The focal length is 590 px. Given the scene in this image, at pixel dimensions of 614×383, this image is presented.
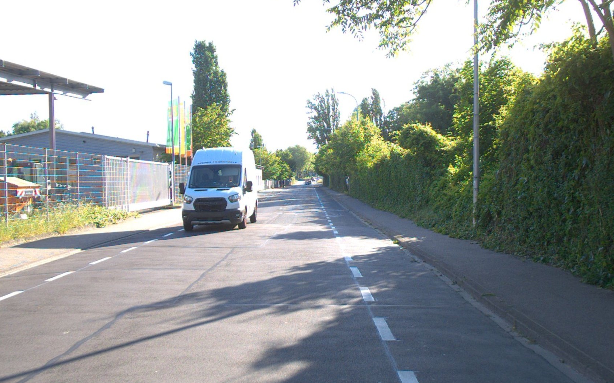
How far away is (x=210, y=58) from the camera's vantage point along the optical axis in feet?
184

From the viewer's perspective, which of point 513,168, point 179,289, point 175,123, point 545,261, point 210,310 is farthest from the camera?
point 175,123

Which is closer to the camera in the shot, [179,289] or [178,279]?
[179,289]

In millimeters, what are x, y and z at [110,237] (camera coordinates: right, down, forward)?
(-6368, 1427, 19312)

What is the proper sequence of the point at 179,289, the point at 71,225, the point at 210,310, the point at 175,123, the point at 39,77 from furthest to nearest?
the point at 175,123 > the point at 39,77 > the point at 71,225 > the point at 179,289 > the point at 210,310

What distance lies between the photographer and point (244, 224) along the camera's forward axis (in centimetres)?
1974

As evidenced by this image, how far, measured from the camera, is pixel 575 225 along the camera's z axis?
9200 millimetres

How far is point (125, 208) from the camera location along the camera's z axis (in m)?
27.7

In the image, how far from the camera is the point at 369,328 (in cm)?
639

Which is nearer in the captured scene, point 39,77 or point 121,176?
point 39,77

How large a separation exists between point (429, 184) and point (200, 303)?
15.4 m

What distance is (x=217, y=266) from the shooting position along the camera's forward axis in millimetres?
11358

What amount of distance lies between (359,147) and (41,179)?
3281cm

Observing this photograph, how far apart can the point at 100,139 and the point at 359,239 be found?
4438 cm

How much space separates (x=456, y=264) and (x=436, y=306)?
3074 millimetres

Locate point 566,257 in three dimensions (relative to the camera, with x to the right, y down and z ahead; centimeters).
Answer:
(410, 99, 920)

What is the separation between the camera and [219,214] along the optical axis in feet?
63.4

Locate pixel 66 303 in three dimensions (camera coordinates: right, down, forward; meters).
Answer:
(-3.21, 1.42, 8.00)

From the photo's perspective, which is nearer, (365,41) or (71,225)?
(365,41)

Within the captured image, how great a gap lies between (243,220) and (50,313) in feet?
40.0

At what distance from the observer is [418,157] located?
23.8 meters

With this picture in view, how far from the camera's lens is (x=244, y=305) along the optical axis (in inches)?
301

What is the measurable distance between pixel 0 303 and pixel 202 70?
50151 mm
